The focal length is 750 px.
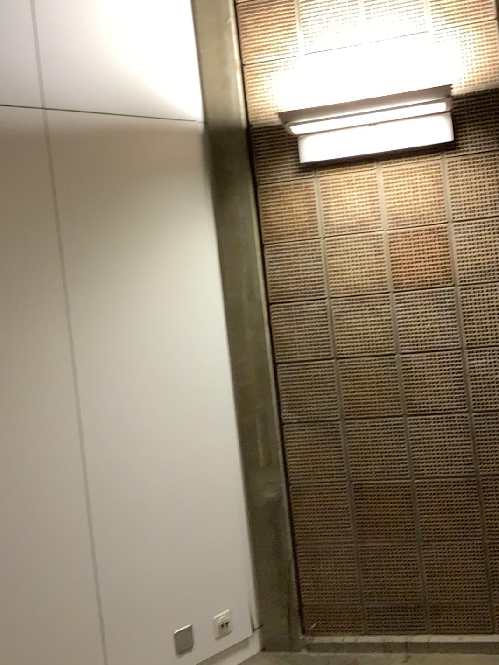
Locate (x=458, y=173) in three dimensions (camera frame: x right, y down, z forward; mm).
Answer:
(822, -623, 2877)

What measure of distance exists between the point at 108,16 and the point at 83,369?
4.39ft

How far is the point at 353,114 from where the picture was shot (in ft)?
9.31

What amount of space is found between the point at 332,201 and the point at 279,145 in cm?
32

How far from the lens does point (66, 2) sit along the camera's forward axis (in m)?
2.68

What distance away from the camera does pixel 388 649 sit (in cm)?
306

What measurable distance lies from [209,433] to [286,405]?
0.34 metres

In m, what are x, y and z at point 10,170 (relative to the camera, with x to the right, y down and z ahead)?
(-0.81, -0.55, 2.55)

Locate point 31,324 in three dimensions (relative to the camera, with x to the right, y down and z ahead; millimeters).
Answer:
(-748, -29, 2598)

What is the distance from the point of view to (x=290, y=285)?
3.09 meters

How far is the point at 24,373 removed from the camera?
2582 millimetres

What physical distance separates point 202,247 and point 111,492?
101 centimetres

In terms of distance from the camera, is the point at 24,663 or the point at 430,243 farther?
the point at 430,243

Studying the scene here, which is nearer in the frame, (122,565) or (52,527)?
(52,527)

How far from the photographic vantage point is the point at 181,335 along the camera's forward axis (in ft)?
9.83

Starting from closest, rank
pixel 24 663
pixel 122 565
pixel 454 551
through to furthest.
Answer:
pixel 24 663, pixel 122 565, pixel 454 551

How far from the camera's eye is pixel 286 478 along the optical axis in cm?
318

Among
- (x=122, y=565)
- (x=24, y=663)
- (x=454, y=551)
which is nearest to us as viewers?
(x=24, y=663)

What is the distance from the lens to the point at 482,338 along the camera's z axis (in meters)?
2.91

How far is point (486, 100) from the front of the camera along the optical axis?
282 centimetres

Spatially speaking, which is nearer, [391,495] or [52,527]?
[52,527]

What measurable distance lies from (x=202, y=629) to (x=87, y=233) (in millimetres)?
1613

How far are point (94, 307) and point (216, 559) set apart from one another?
1157 millimetres
